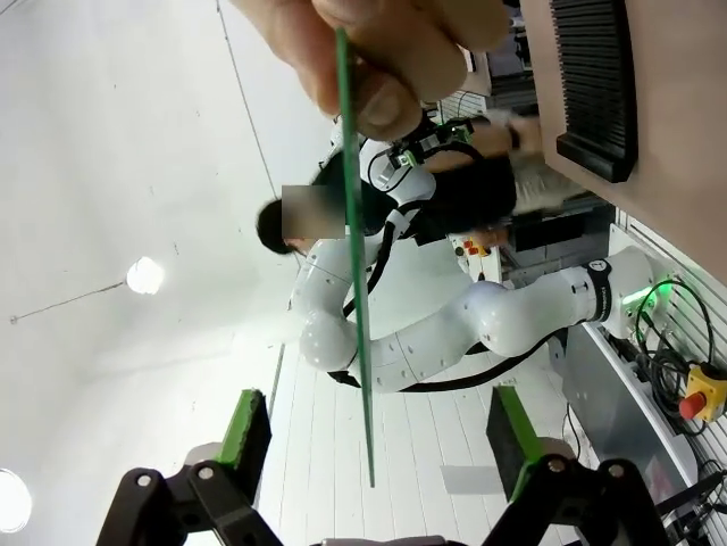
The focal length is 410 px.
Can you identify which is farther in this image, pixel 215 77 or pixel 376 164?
pixel 215 77

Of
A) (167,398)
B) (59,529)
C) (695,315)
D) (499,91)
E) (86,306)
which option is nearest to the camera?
(695,315)

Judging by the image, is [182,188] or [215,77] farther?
[182,188]

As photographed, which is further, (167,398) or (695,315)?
(167,398)

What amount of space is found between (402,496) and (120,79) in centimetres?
501.8

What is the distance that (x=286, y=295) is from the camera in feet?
16.111

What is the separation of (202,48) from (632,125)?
4533 mm

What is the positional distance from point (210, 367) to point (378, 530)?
250.8 cm

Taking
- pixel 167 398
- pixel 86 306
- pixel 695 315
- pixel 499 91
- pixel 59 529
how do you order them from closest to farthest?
1. pixel 695 315
2. pixel 499 91
3. pixel 59 529
4. pixel 167 398
5. pixel 86 306

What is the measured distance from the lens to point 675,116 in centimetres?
36.1

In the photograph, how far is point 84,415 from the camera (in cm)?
363.6

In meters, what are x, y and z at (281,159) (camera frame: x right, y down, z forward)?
(-0.985, -1.442, 4.570)

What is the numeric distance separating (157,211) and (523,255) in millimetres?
4445

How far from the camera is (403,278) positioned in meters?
4.654

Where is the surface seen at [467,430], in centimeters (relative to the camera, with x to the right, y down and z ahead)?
(74.9, 108.0, 280.2)

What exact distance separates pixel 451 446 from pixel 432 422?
26.7 cm

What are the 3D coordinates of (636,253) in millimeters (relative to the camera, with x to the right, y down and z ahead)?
(556, -61, 707)

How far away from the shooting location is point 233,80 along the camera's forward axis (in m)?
3.951

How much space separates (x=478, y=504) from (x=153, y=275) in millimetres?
3072

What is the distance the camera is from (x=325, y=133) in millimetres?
4452

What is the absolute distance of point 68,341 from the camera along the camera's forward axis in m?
4.124

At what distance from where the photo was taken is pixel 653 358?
680mm

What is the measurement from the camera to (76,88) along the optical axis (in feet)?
11.853
